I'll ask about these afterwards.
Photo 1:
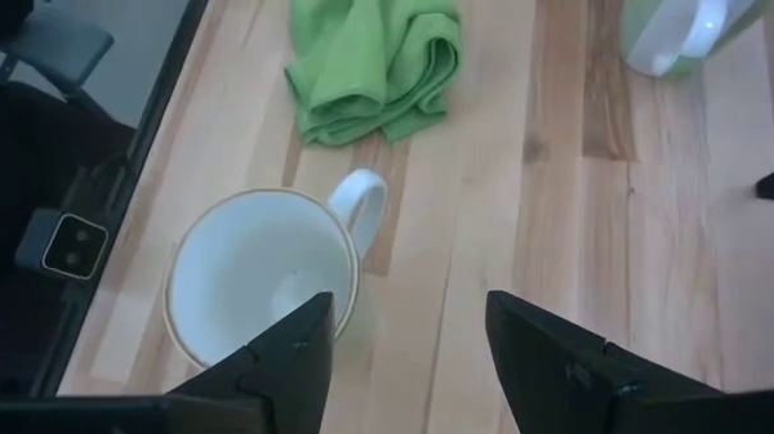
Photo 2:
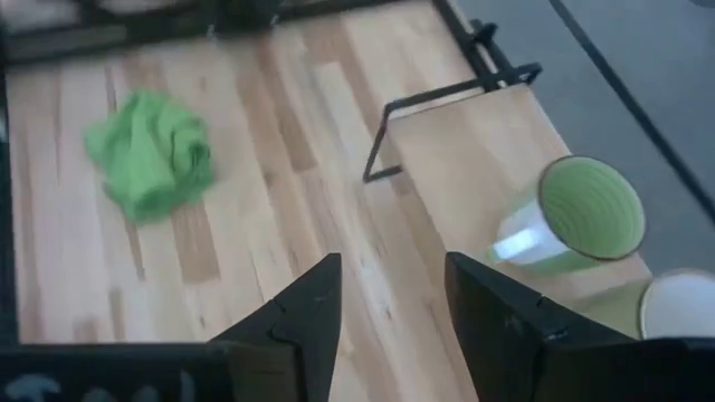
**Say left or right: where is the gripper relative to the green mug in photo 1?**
left

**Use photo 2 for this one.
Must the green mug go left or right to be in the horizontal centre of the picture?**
left

